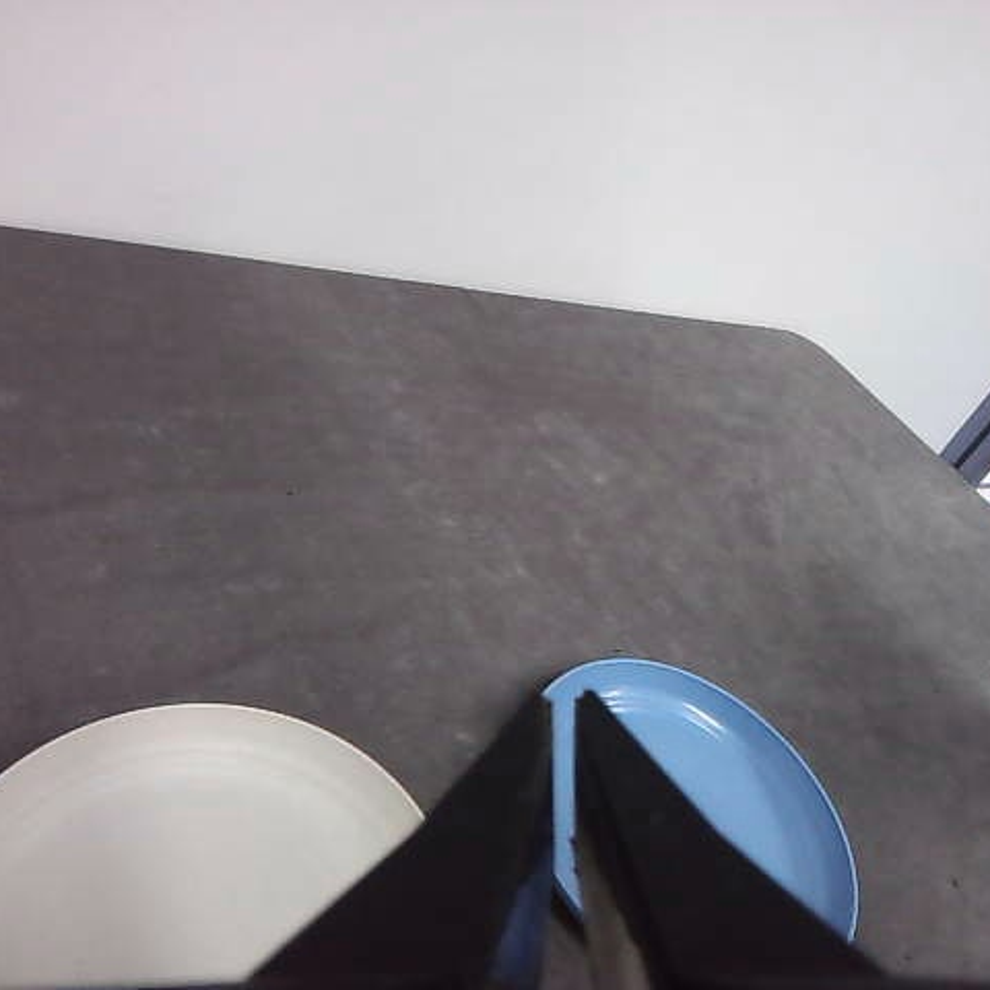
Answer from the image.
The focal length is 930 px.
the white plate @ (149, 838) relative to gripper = 7 inches to the left, 8 inches down and 8 inches forward
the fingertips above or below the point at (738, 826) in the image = above
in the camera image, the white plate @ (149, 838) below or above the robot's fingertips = below
